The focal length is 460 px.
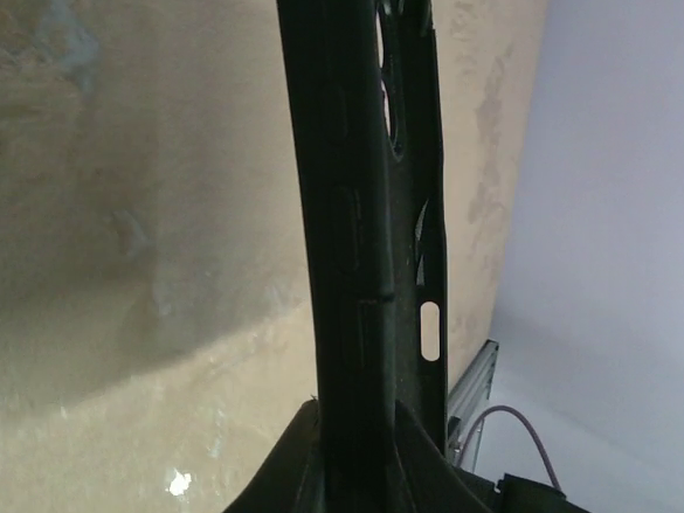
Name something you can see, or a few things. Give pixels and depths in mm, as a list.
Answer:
- case (365, 250): 59 mm

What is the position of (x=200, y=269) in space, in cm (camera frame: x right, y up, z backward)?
(-4.3, -0.4, -13.8)

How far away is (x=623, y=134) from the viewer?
583 millimetres

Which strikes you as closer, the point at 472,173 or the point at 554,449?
the point at 472,173

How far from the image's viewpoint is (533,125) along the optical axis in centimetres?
63.1

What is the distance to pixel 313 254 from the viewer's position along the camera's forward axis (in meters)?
0.061

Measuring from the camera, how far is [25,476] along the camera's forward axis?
0.103 m

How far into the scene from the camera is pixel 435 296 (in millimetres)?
125

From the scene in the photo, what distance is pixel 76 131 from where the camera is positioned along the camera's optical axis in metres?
0.099

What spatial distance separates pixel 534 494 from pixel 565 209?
0.389 m

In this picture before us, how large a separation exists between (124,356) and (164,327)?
1.4 centimetres

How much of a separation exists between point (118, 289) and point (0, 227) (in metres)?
0.031

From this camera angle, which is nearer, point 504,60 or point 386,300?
point 386,300

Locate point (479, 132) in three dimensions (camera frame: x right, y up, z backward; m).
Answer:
(0.117, 0.105, -0.387)

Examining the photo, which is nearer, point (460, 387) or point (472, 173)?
point (472, 173)

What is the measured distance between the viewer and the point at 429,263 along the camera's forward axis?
0.122 metres

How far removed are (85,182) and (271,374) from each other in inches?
4.22

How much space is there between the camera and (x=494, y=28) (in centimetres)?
36.3
